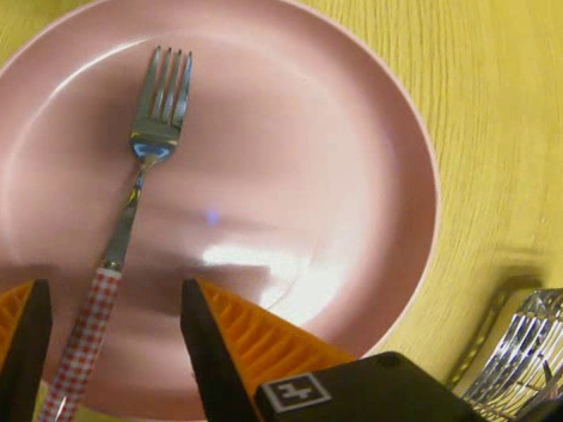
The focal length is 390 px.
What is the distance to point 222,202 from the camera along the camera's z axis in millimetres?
165

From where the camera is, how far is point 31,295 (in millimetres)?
114

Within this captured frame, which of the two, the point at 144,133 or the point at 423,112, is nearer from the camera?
the point at 144,133

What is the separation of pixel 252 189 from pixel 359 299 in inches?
2.97

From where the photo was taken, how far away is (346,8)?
187 millimetres

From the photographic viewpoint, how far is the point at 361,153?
7.03 inches

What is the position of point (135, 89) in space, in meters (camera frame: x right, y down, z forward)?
(-0.061, -0.060, 0.152)

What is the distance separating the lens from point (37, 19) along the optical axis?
145mm

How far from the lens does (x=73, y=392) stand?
11.8 cm

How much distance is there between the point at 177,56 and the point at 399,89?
101 millimetres

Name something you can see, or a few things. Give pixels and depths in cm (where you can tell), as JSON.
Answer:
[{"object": "metal fork", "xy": [146, 160], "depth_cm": 15.0}, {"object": "wire cutlery holder", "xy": [544, 352]}, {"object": "pink plate", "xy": [299, 89], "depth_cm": 17.2}]

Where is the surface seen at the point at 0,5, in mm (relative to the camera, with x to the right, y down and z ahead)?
(-140, -124, 138)

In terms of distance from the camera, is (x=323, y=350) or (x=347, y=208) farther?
(x=347, y=208)

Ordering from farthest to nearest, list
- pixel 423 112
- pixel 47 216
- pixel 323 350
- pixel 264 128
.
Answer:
pixel 423 112
pixel 264 128
pixel 47 216
pixel 323 350

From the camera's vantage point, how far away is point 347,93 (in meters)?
0.174

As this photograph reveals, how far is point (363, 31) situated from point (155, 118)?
125 millimetres

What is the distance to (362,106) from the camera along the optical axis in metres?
0.175

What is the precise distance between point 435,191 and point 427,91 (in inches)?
2.76
